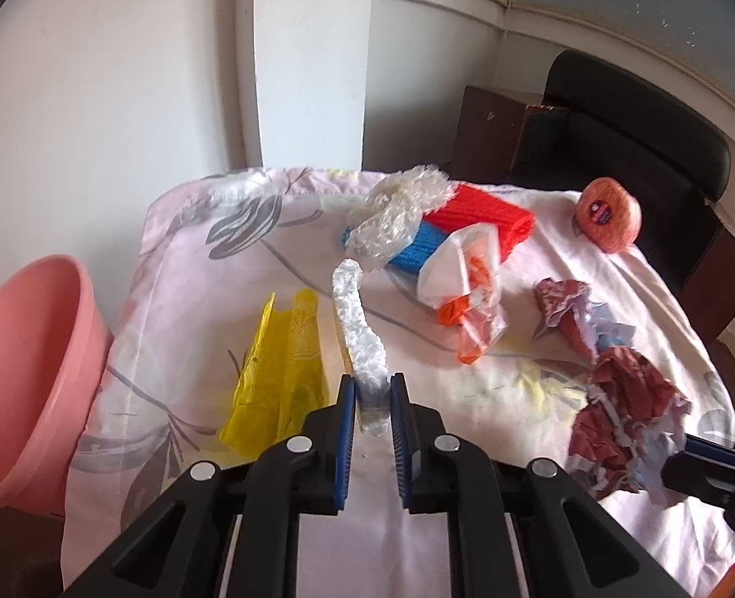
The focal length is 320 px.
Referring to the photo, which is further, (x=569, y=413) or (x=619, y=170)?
(x=619, y=170)

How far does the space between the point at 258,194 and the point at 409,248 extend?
155 millimetres

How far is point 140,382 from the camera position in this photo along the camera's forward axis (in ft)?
0.485

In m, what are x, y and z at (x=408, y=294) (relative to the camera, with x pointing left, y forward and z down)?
(-0.027, 0.214, -0.003)

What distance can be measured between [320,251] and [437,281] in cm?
10.7

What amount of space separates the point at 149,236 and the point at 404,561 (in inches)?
12.10

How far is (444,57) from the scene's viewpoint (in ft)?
3.185

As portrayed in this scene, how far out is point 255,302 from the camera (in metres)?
0.203

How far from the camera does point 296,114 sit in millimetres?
562

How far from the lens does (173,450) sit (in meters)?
0.129

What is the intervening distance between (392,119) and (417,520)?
1201 millimetres

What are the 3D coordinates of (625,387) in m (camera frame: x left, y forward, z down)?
(-0.117, 0.105, 0.040)

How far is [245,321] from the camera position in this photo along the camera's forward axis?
191mm

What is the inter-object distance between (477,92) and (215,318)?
2.609ft

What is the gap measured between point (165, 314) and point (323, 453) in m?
0.166

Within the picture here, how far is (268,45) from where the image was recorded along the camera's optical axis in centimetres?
42.1

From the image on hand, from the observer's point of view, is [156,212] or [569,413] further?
[156,212]

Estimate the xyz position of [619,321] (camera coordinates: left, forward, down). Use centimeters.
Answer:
(-21.7, 21.0, 1.8)

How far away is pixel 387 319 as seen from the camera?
7.84 inches

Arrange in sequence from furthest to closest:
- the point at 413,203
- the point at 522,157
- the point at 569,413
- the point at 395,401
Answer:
1. the point at 522,157
2. the point at 413,203
3. the point at 569,413
4. the point at 395,401

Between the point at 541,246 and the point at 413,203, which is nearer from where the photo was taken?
the point at 413,203

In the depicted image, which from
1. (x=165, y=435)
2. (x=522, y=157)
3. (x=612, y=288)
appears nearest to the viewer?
(x=165, y=435)

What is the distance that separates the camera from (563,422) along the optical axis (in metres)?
0.152
